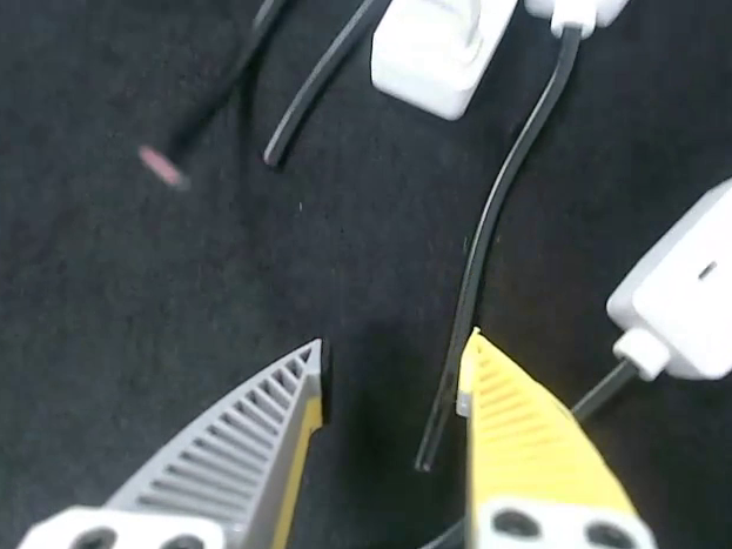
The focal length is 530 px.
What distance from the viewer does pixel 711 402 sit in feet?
0.466

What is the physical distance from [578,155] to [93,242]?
13.9cm

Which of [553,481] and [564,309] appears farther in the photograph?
[564,309]

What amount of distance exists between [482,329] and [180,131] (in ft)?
0.336

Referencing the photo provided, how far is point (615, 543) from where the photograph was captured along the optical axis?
7.3cm

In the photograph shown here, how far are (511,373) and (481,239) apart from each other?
4.6cm

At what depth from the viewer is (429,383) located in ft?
0.466

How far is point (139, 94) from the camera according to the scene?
15.6 centimetres

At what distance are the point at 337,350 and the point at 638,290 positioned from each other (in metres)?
0.077

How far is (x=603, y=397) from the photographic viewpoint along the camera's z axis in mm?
140

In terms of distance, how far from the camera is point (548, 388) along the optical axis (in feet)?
0.467

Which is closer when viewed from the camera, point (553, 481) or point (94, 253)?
point (553, 481)

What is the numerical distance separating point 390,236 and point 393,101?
0.041 m

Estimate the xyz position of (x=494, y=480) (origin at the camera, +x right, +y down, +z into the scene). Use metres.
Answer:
(0.020, 0.032, 0.085)

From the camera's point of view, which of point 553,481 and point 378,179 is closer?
point 553,481

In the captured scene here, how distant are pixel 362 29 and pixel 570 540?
0.141m

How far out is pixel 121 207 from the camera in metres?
0.150

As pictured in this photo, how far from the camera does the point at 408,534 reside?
136mm

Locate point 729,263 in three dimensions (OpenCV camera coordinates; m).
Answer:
(0.085, -0.002, 0.128)

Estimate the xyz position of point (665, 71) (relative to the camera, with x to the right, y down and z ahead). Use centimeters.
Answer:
(8.7, -5.9, 15.8)

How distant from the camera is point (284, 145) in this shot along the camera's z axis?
0.500ft
